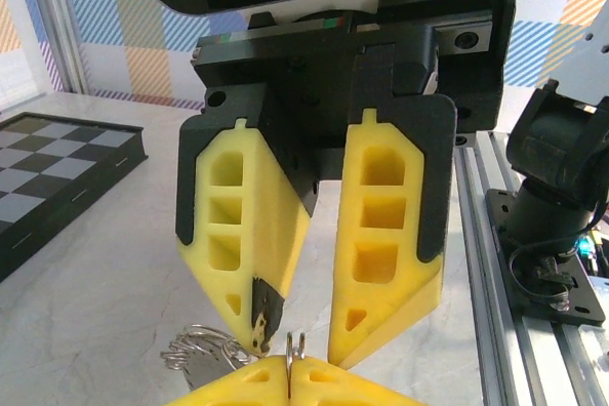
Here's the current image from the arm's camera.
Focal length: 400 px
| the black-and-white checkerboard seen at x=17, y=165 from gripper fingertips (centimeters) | 45.0 |
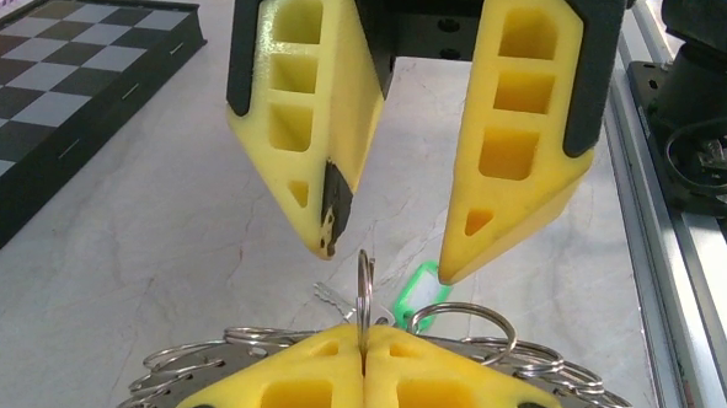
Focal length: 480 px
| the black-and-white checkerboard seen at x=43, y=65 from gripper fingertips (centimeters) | 42.9 |
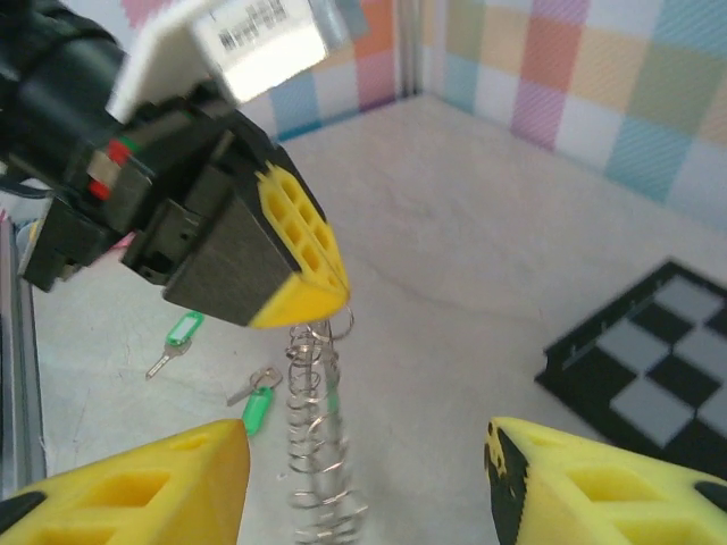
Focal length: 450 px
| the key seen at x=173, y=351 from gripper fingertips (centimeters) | 40.1 |
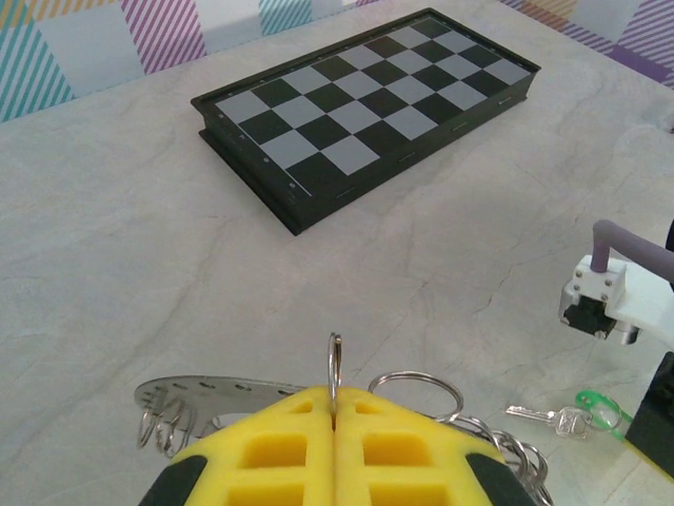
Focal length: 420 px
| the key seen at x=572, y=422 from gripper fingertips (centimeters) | 27.2 |
